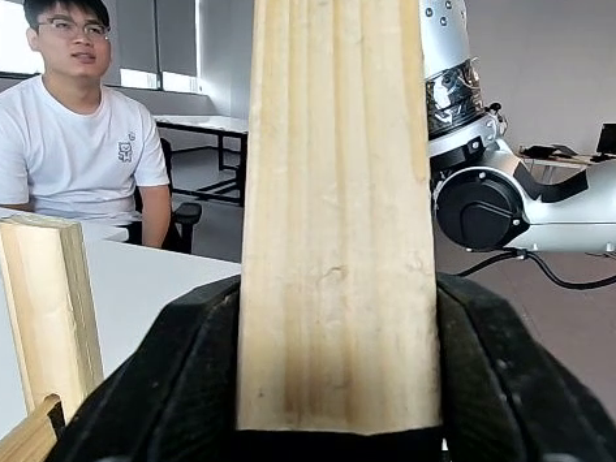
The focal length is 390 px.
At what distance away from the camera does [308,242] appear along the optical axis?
78mm

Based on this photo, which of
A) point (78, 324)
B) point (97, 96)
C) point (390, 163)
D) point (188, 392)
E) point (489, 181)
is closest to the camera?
point (188, 392)

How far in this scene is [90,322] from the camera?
0.222 meters

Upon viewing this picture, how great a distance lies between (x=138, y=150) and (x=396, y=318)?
138.2cm

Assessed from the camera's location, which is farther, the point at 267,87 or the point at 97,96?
the point at 97,96

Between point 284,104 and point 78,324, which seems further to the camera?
point 78,324

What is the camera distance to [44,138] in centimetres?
112.3

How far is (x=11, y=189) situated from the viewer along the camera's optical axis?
1.102 m

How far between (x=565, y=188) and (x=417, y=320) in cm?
30.0

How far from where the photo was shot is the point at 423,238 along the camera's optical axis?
0.254 feet

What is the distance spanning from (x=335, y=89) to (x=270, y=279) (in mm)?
44

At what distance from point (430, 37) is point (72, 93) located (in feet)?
3.682

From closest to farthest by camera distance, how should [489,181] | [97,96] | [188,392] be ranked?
[188,392], [489,181], [97,96]

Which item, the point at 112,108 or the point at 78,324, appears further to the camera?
the point at 112,108

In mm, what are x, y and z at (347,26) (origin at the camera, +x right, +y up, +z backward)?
(9, 45, -90)

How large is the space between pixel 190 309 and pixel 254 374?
1.7cm

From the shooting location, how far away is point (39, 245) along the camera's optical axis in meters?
0.201

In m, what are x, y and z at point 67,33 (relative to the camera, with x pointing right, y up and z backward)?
(-0.578, 0.474, -1.018)

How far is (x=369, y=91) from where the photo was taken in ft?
0.284

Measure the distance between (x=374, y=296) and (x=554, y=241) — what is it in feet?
0.980

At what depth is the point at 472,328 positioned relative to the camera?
0.198 ft

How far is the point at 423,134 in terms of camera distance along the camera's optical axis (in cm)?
8.5

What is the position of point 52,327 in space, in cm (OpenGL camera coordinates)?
(-13.1, -5.0, -20.8)
